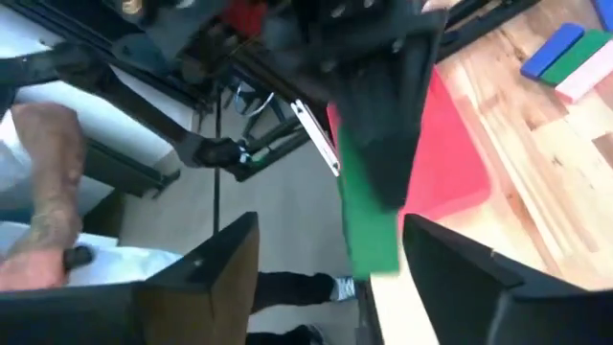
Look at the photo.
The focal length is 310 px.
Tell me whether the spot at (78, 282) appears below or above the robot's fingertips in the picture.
In the picture, the spot at (78, 282) is below the robot's fingertips.
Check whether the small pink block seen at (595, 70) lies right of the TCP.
Yes.
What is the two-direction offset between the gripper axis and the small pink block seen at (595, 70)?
Go 12.7 in right and 1.6 in up.
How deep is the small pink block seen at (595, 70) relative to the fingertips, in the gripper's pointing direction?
The small pink block seen at (595, 70): 11.3 in.
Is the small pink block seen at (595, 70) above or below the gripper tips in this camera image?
In the camera image, the small pink block seen at (595, 70) is above the gripper tips.
